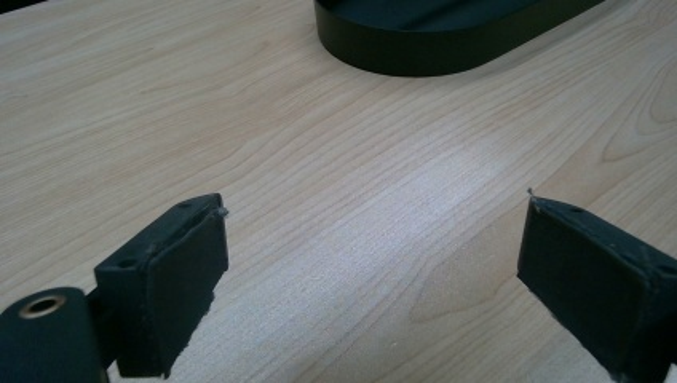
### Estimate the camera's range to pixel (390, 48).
Roughly 21.4 centimetres.

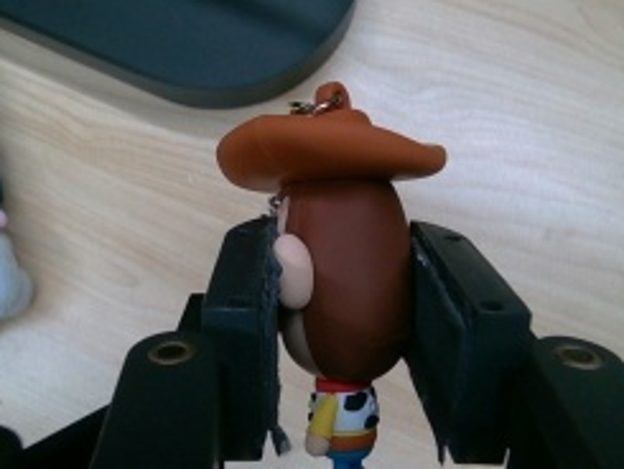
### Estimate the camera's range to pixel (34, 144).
Roughly 29.0 centimetres.

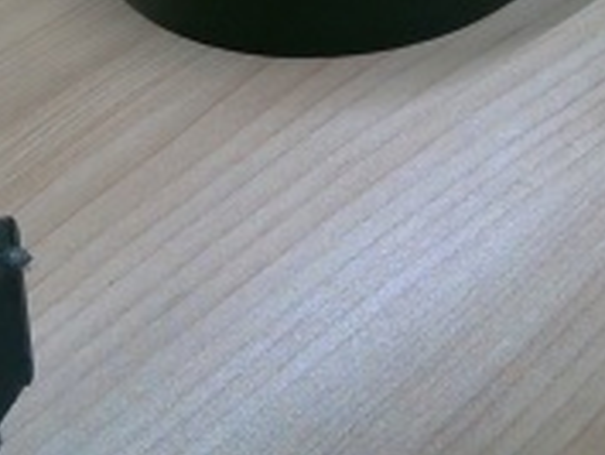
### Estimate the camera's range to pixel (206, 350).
Roughly 14.8 centimetres.

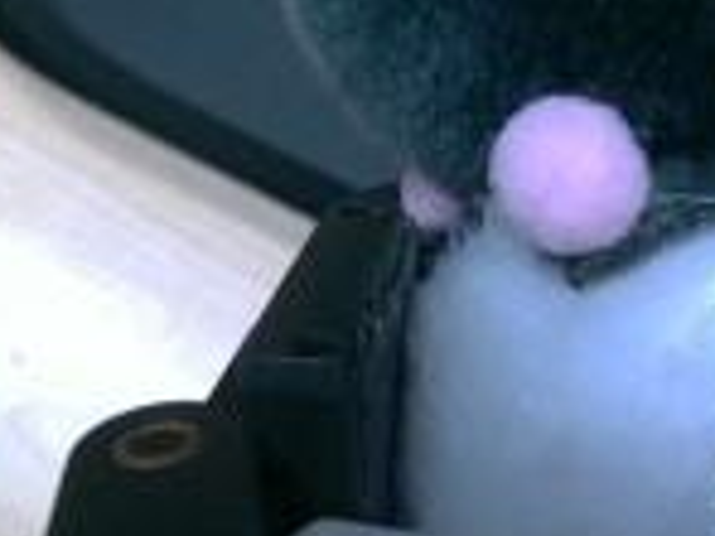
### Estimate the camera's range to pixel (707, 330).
Roughly 6.8 centimetres.

